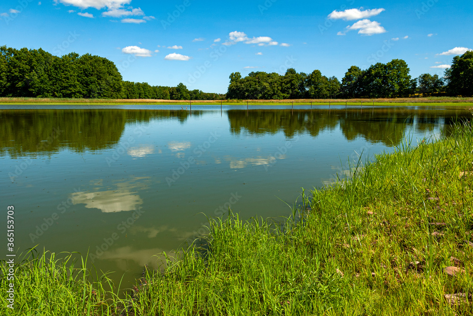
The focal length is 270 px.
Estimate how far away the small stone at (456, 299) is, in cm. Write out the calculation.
Endpoints: (445, 298), (471, 296)
Real span: about 28.4 cm
Span in the image = sqrt((471 - 445)^2 + (298 - 296)^2) = 26 px
Depth = focal length * real span / span in the image = 270 * 28.4 / 26 = 294.9 cm
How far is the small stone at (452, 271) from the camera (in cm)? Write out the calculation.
Endpoints: (443, 271), (464, 271)
Real span: about 26.5 cm
Span in the image = 464 - 443 = 21 px
Depth = focal length * real span / span in the image = 270 * 26.5 / 21 = 340.7 cm
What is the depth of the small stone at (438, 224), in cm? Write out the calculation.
Endpoints: (428, 224), (446, 224)
Real span: about 29.0 cm
Span in the image = 446 - 428 = 18 px
Depth = focal length * real span / span in the image = 270 * 29.0 / 18 = 435.0 cm
